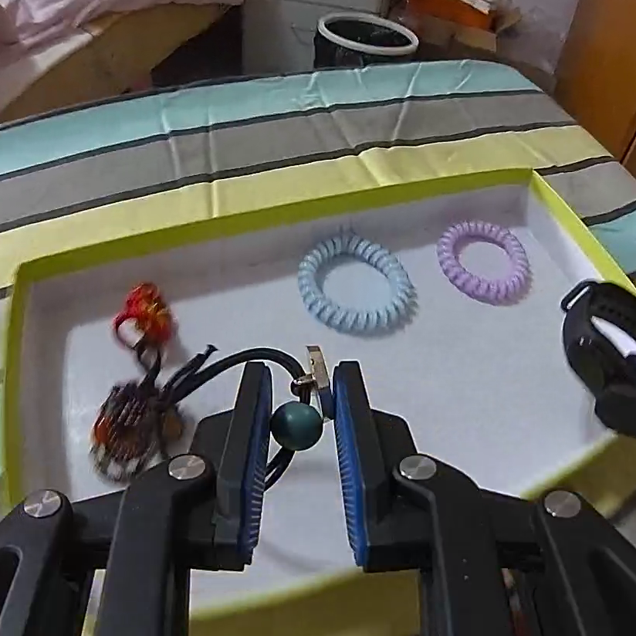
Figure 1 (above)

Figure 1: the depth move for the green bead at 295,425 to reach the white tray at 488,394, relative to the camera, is farther
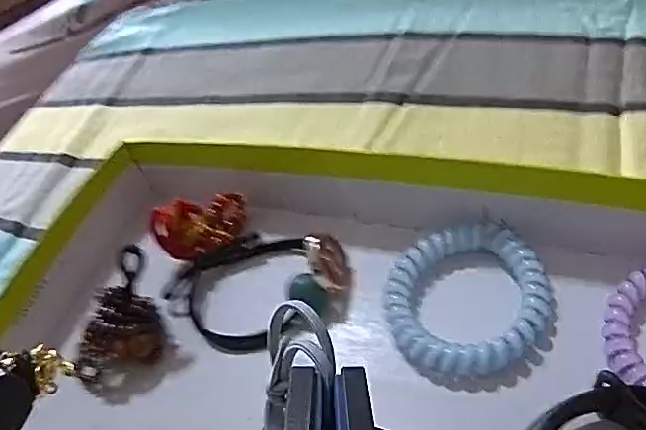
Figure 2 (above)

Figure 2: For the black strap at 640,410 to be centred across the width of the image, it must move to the left.
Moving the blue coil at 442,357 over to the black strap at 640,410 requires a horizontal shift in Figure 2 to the right.
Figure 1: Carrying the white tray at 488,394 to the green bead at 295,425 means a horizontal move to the left in the frame.
